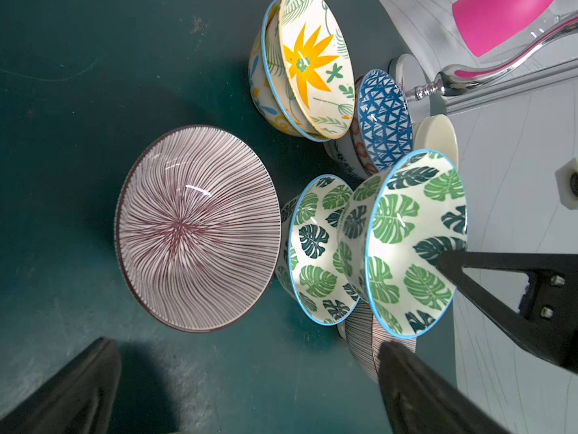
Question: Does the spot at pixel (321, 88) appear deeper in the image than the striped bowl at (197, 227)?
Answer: Yes

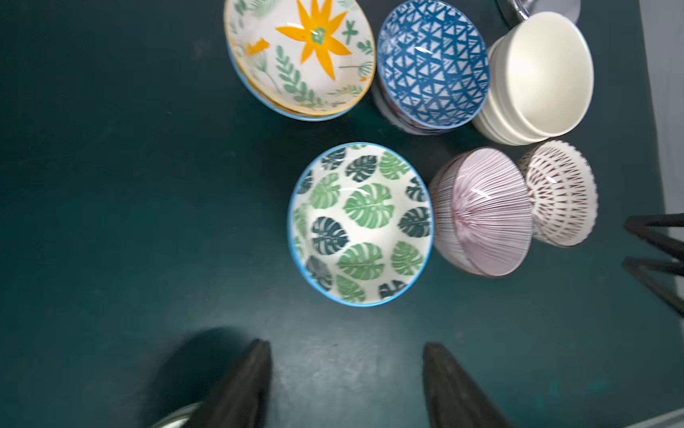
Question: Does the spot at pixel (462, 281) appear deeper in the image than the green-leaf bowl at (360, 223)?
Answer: Yes

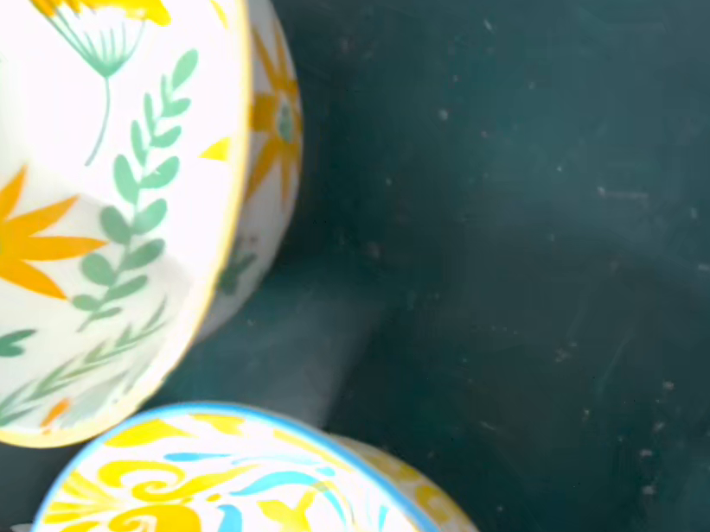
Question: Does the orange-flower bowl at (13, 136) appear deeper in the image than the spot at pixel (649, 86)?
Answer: Yes

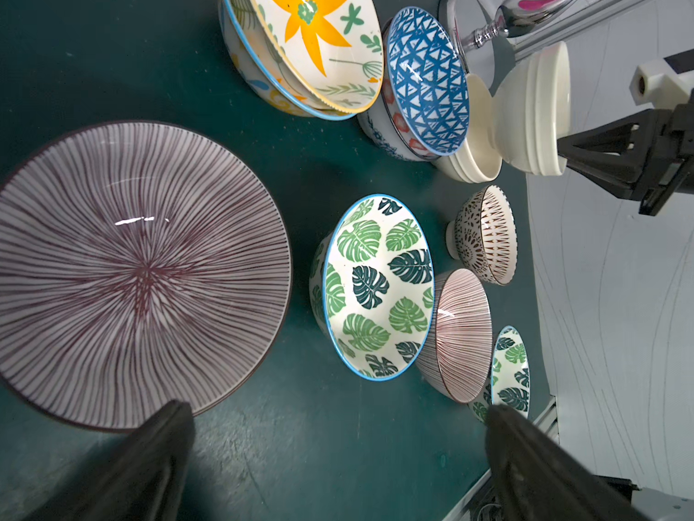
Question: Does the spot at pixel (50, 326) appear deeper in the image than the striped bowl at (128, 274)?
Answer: No

